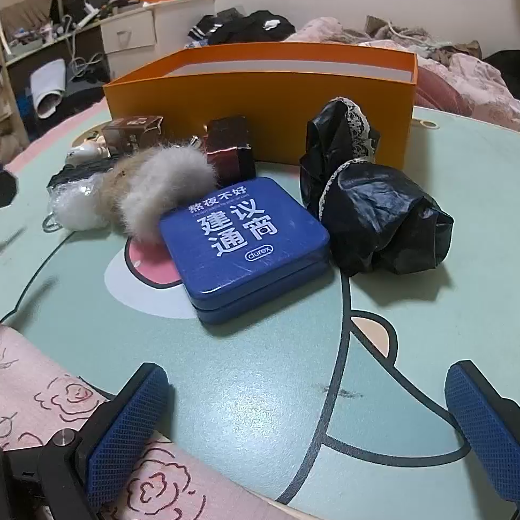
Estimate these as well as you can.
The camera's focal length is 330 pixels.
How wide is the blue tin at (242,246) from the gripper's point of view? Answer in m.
0.061 metres
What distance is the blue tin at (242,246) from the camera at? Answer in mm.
130 millimetres
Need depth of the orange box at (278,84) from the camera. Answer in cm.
16.8 centimetres
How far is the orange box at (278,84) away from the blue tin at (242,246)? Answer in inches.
4.1 inches
